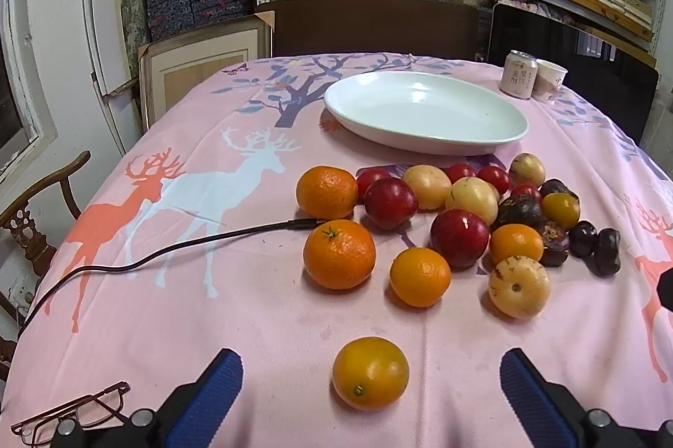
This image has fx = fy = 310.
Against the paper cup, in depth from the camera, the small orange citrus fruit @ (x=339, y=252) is closer.
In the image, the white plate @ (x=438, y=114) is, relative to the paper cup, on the left.
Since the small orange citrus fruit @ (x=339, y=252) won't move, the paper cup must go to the left in the image to meet it.
